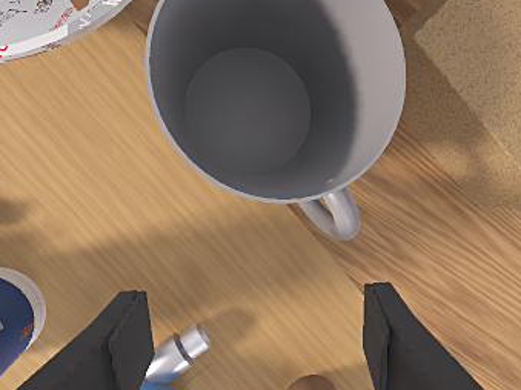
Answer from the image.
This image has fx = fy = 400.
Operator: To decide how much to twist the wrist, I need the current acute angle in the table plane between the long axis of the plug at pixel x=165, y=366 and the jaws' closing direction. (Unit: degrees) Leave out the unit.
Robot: 31
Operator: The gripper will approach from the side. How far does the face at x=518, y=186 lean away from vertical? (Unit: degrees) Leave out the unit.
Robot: 0
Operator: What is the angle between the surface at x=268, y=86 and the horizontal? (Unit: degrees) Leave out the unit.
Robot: 0
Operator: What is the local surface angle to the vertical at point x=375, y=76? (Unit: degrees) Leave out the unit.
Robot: 1
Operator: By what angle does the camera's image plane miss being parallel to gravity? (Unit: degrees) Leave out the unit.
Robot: 81
